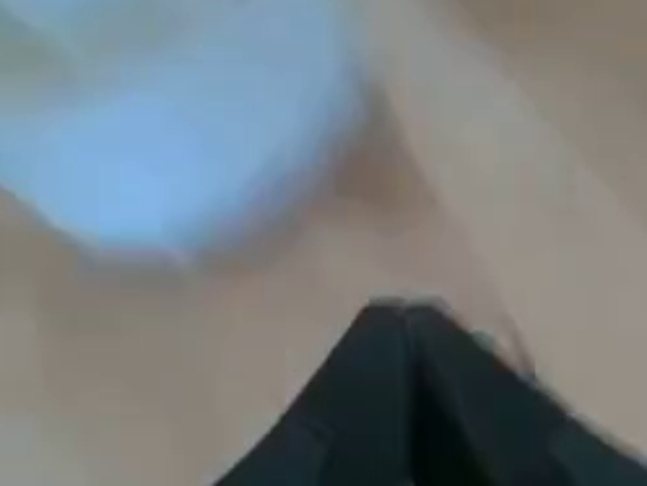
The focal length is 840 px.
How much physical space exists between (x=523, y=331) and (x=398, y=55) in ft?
0.398

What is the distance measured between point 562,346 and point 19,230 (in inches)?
8.57

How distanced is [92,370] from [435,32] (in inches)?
6.50

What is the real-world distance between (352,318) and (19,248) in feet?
0.493

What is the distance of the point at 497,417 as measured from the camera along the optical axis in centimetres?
7.6

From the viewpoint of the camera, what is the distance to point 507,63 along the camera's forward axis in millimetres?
276

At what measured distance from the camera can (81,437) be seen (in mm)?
263

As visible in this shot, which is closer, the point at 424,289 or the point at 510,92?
the point at 424,289

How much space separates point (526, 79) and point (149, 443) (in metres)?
0.162

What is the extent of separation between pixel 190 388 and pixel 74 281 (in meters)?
0.075

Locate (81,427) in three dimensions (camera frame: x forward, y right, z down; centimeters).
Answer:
(26.4, -7.5, 5.7)

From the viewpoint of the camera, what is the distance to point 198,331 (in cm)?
26.7

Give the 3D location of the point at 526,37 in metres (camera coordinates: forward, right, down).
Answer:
(0.280, 0.068, -0.069)

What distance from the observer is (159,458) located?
0.809ft

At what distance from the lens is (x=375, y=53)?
306 millimetres

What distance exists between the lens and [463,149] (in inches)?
10.41

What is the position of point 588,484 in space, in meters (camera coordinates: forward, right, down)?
(0.064, 0.020, 0.018)

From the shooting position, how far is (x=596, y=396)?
0.672 ft

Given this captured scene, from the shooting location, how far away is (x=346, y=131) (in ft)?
0.949
